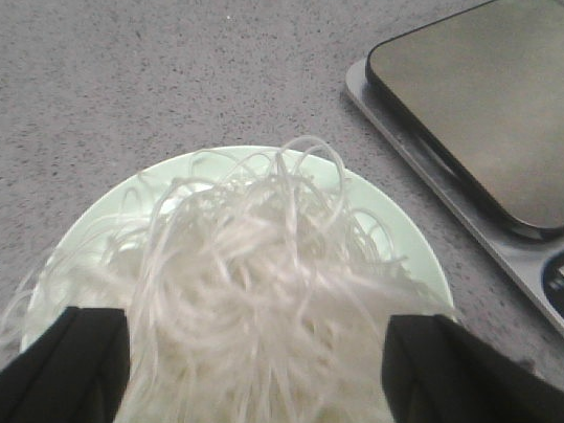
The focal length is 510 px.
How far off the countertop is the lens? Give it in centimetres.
22.3
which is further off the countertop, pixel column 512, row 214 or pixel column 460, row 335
pixel column 460, row 335
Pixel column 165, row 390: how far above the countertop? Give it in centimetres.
3.7
